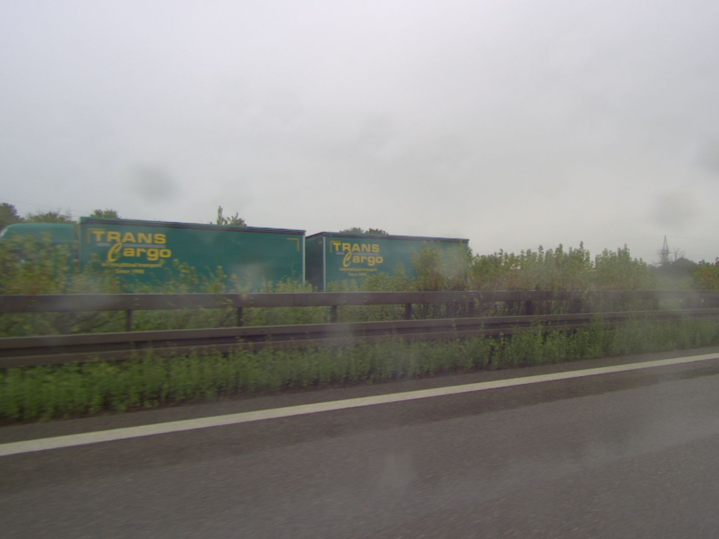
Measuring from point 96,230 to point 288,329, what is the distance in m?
13.2

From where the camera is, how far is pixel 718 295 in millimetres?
11686

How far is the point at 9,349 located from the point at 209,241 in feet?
44.7

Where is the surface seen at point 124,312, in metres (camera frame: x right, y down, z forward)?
(-3.20, 0.57, 6.94)

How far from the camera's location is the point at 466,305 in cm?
818

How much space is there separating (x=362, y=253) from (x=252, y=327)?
15198 mm

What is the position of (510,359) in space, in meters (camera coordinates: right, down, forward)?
(2.42, 1.38, 7.67)

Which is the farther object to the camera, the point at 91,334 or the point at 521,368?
the point at 521,368

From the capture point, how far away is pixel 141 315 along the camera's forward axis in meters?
6.31

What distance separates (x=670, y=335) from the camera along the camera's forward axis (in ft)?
31.8

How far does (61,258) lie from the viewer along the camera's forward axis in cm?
582

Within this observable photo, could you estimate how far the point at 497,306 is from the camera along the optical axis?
30.0ft

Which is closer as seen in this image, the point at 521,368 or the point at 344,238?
the point at 521,368

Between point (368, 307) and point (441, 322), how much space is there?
4.33 ft

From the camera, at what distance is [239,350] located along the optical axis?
610 centimetres

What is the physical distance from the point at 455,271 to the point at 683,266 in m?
8.59

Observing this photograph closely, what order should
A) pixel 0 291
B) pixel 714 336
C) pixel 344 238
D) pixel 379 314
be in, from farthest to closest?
pixel 344 238, pixel 714 336, pixel 379 314, pixel 0 291

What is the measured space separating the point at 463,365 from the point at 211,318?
12.2 feet

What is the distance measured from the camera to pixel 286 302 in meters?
7.02

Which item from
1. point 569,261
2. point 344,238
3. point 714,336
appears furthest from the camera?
point 344,238

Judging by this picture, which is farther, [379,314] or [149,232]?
[149,232]

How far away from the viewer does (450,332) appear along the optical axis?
754 centimetres

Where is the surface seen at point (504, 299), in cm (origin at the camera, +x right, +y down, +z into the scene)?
(270, 53, 894)
